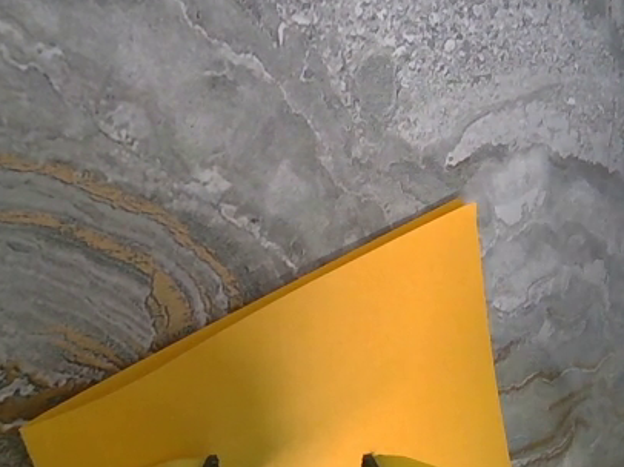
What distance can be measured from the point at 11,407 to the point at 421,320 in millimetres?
78

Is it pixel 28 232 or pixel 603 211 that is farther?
pixel 603 211

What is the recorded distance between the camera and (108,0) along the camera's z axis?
0.083 meters

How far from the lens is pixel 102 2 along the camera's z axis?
0.082 m

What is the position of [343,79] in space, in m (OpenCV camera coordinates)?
(0.005, -0.028, 0.110)

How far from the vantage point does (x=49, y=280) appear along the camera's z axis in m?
0.078

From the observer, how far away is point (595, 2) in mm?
165

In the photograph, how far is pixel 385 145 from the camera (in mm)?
117

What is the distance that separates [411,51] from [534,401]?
91mm

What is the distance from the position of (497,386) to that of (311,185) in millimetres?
72

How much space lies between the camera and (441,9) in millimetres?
126

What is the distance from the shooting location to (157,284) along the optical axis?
0.088m

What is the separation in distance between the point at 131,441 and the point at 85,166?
3.9 cm

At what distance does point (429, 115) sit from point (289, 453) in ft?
0.233

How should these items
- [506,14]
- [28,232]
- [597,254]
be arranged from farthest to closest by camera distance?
1. [597,254]
2. [506,14]
3. [28,232]

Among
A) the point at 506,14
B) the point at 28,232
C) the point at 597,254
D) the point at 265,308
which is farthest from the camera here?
the point at 597,254

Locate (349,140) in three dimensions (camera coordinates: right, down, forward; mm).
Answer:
(7, -17, 111)

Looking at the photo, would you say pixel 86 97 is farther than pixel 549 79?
No

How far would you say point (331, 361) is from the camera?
10.8cm

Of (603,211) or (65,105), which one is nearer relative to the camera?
(65,105)

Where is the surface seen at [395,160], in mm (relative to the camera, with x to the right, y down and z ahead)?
(16, -14, 119)

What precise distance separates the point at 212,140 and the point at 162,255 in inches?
0.77

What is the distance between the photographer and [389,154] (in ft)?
0.386
